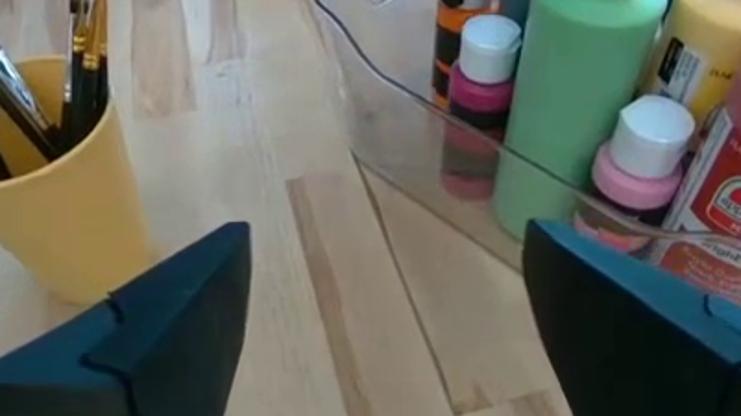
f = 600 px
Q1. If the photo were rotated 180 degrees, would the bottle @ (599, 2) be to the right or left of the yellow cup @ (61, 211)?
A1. left

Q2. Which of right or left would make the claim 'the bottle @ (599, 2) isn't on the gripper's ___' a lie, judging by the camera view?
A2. right

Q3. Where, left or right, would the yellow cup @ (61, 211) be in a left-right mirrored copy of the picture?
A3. right

